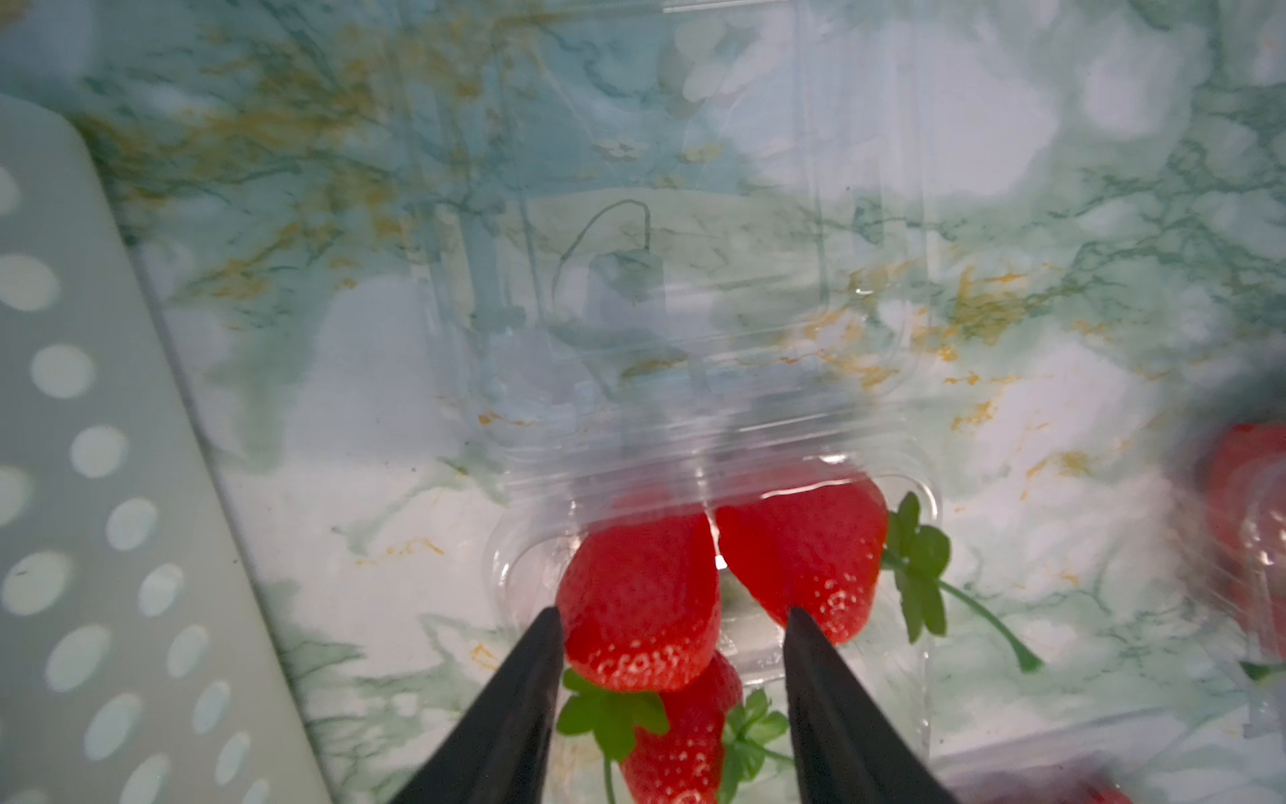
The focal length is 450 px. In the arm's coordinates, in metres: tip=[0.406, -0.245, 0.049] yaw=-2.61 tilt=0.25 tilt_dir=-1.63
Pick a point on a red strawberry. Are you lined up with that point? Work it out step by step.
Red strawberry: at (640, 581)
Where the gripper would land: (661, 617)
Error right in the image: about -0.004 m
Error up in the image: about 0.006 m
Image right, in the arm's axes = (cos(yaw), sin(yaw)) = (cos(-2.61), sin(-2.61)) = (-0.862, -0.507)
Image up, in the arm's axes = (-sin(yaw), cos(yaw)) = (0.507, -0.862)
Move = error right * image right + error up * image up = -0.004 * (-0.862, -0.507) + 0.006 * (0.507, -0.862) = (0.006, -0.003) m
Goal = tip + move = (0.406, -0.245) + (0.006, -0.003) = (0.412, -0.248) m
Length of the move = sqrt(0.006^2 + (-0.003)^2) = 0.007 m
Lined up (within 0.02 m)? 0.007 < 0.02, so yes
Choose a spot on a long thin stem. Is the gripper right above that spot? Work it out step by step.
Long thin stem: at (1029, 660)
Where the gripper would land: (661, 617)
Error right in the image: about 0.137 m
Error up in the image: about -0.061 m
Image right, in the arm's axes = (cos(yaw), sin(yaw)) = (cos(-2.61), sin(-2.61)) = (-0.862, -0.507)
Image up, in the arm's axes = (-sin(yaw), cos(yaw)) = (0.507, -0.862)
Move = error right * image right + error up * image up = 0.137 * (-0.862, -0.507) + (-0.061) * (0.507, -0.862) = (-0.149, -0.017) m
Goal = tip + move = (0.406, -0.245) + (-0.149, -0.017) = (0.257, -0.262) m
Length of the move = sqrt((-0.149)^2 + (-0.017)^2) = 0.150 m
Lined up (within 0.02 m)? 0.150 >= 0.02, so no
